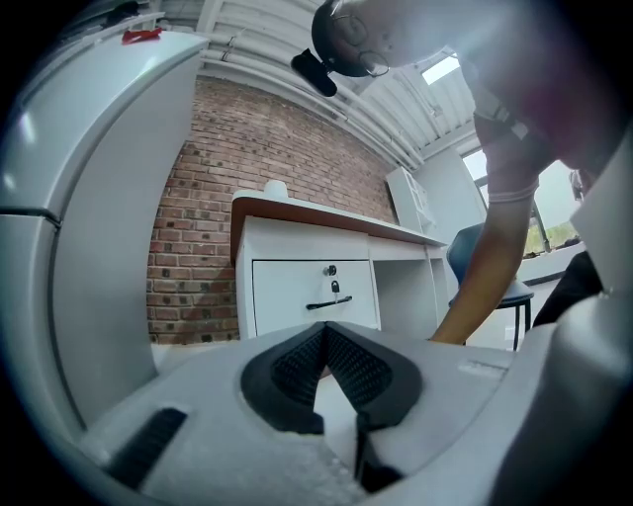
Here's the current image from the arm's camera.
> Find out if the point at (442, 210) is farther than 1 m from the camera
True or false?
True.
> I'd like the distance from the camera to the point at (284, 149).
~1.00 m.
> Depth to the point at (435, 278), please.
~0.85 m.
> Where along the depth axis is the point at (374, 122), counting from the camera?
~1.58 m.
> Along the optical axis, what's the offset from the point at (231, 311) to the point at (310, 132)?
~0.62 m.
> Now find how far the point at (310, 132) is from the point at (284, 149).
~0.47 m.
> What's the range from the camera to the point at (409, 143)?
~2.19 m.
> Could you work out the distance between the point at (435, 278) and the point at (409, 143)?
~2.76 m.
